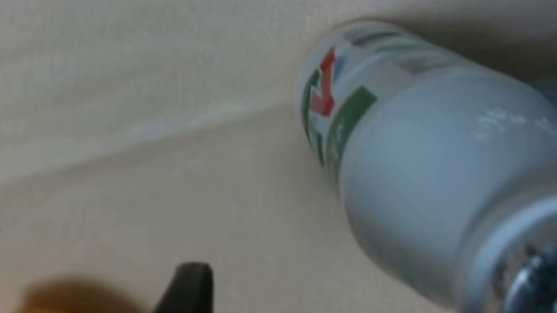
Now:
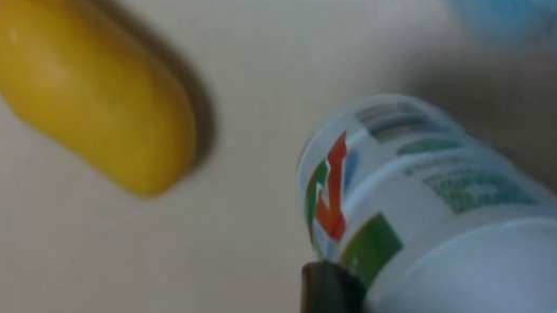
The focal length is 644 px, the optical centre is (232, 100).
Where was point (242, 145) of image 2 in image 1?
out of view
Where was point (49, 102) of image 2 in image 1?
out of view
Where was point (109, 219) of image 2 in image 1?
out of view
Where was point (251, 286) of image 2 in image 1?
out of view
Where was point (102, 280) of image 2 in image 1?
out of view
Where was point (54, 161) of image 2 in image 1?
out of view
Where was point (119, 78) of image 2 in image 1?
out of view
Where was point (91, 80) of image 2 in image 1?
out of view
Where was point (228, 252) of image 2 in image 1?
out of view
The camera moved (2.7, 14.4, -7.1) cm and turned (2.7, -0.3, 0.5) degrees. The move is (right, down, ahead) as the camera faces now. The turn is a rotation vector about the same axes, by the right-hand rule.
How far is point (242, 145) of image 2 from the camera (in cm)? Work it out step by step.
In image 1: out of view, so can't triangulate
Estimated depth ~ 34.1 cm
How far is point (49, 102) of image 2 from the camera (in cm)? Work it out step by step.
In image 1: out of view, so can't triangulate
Estimated depth ~ 27.9 cm
